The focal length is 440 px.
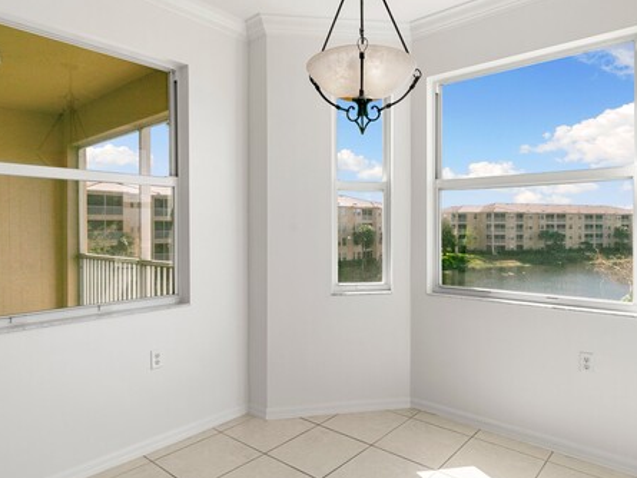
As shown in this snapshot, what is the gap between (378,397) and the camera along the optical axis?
325 cm

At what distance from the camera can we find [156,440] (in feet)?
9.40

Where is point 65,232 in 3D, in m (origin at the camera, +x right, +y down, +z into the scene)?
(-1.39, -0.04, 2.61)

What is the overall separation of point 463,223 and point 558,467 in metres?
1.59

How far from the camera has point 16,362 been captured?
235cm

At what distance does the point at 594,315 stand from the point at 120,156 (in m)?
2.97

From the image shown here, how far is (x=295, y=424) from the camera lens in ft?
10.1

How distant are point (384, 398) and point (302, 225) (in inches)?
56.0

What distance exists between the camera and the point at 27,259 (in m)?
2.48

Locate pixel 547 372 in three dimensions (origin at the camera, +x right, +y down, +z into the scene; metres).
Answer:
(1.40, 0.82, 2.56)

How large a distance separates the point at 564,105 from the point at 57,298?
318cm

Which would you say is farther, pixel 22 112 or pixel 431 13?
pixel 431 13

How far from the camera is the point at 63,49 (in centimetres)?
258

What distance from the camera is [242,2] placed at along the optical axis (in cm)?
291

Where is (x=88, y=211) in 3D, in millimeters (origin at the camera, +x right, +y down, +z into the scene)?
(-1311, -165, 2690)

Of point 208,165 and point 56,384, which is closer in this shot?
point 56,384

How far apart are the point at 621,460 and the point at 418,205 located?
6.41 ft

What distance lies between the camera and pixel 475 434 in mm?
2813

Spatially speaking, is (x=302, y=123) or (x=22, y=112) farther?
(x=302, y=123)

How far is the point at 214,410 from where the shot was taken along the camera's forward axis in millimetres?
3156

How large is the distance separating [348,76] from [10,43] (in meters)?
1.94
